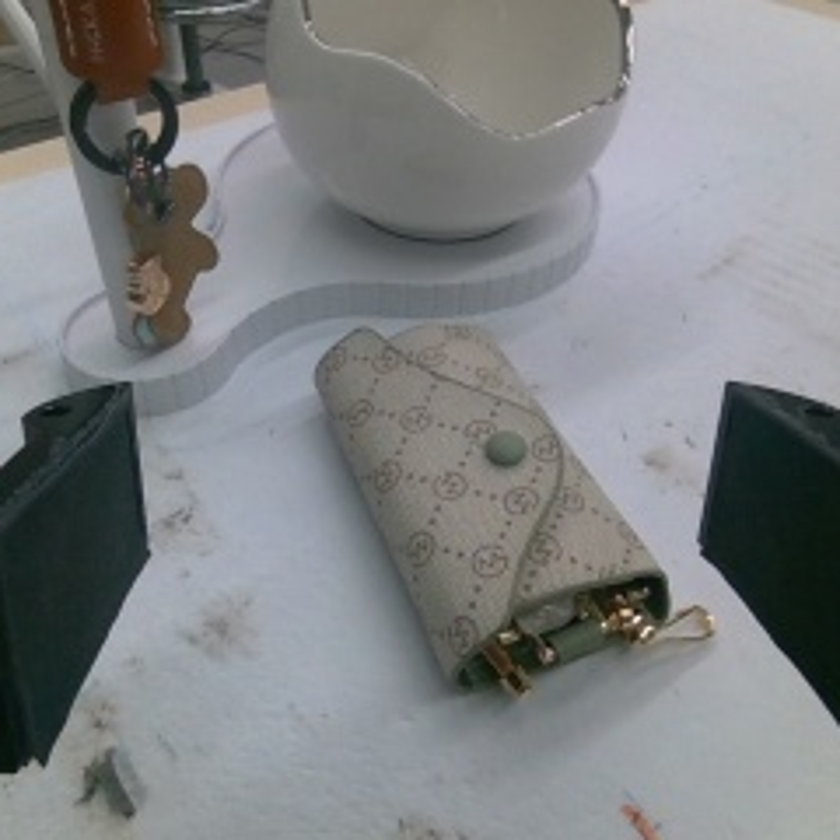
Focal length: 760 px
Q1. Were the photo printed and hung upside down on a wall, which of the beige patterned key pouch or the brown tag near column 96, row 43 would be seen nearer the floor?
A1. the brown tag

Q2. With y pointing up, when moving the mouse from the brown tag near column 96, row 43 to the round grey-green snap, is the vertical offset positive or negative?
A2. negative

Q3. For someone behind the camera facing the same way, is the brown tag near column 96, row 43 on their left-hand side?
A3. yes

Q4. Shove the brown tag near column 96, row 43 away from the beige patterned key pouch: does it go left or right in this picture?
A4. left

